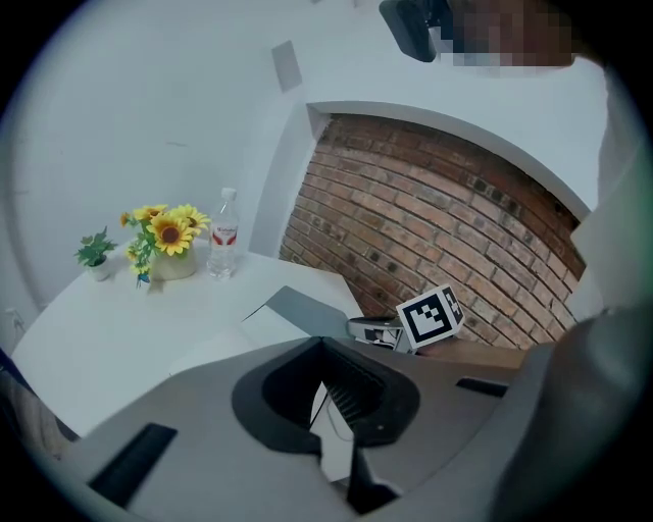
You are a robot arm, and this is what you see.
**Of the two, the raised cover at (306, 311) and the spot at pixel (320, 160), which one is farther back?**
Of the raised cover at (306, 311) and the spot at pixel (320, 160), the more distant from the viewpoint is the spot at pixel (320, 160).

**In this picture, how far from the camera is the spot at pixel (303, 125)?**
The spot at pixel (303, 125) sits 58.6cm from the camera.

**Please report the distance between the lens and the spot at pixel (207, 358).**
Relative to the camera, the spot at pixel (207, 358) sits at a depth of 19.3cm.

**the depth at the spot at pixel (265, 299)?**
The distance from the camera to the spot at pixel (265, 299) is 37.6cm.

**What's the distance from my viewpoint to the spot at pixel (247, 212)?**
The camera is separated from the spot at pixel (247, 212) by 71.8cm.

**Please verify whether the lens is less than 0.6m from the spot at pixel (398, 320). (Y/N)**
Y

